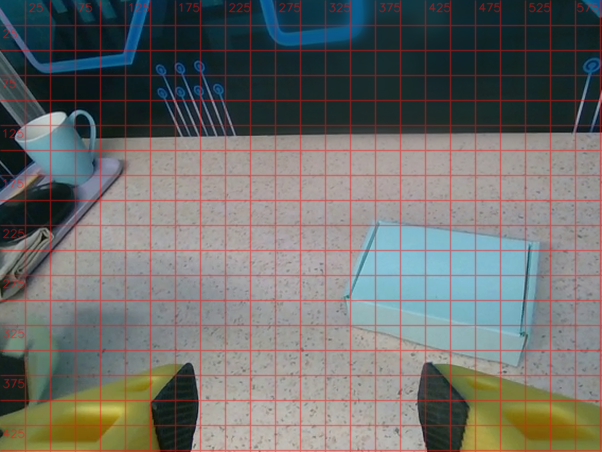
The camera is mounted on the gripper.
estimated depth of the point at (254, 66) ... 60.9 centimeters
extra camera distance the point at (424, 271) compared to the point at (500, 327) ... 5.4 centimeters
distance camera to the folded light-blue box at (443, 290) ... 35.9 centimeters
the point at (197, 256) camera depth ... 52.0 centimeters
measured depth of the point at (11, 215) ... 65.2 centimeters
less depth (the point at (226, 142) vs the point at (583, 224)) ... the point at (583, 224)
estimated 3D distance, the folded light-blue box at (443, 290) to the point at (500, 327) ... 5.4 centimeters
